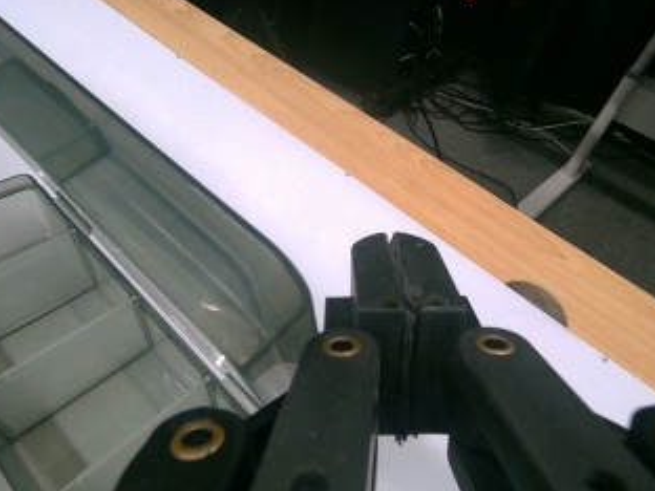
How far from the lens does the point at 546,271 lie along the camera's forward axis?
0.320 metres

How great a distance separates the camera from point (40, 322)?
0.223 metres

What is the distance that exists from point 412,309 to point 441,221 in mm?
271

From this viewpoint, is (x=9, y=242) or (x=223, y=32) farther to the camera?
(x=223, y=32)

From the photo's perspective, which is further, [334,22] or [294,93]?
[334,22]

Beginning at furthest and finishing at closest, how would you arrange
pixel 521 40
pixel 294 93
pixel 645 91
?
pixel 521 40
pixel 645 91
pixel 294 93

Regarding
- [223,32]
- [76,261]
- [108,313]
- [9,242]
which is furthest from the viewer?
[223,32]

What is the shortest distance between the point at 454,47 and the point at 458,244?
1719 mm

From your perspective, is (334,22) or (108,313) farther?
(334,22)

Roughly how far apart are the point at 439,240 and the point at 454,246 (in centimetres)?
3.1

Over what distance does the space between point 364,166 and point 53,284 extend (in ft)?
0.769

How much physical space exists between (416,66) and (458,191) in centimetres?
143.5

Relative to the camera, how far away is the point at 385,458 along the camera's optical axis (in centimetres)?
20.2

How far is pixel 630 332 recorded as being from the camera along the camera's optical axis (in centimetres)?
29.2

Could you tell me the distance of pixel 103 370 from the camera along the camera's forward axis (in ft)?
0.666

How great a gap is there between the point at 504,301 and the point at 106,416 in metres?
0.217

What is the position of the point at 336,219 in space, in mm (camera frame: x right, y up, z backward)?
(7, 17, -297)

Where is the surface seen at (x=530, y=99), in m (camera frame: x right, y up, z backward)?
(0.827, 0.595, -1.812)

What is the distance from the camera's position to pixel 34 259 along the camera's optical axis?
0.201 m

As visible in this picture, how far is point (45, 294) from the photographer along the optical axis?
0.217m

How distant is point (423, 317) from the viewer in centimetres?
7.7

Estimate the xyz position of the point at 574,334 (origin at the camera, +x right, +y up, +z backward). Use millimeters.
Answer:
(145, -52, -260)

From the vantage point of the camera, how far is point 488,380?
6.0 cm
